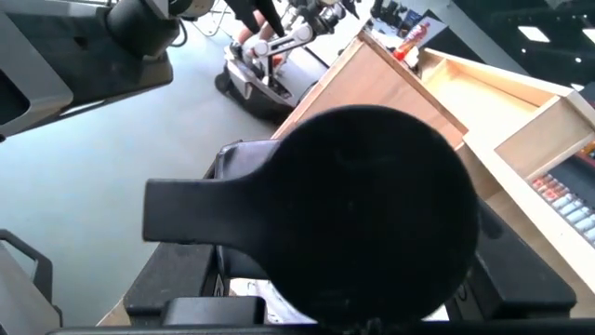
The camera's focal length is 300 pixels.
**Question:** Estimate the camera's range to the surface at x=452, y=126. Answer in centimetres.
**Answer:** It's about 65.8 cm away.

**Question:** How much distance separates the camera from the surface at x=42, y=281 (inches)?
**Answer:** Its depth is about 26.6 in.

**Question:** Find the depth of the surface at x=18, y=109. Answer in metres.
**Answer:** 0.322 m from the camera.

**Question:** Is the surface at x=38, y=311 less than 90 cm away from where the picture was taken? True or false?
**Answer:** true

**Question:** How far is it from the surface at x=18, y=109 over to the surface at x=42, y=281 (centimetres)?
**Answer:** approx 54.9 cm

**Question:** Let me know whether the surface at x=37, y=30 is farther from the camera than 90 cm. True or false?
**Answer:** false

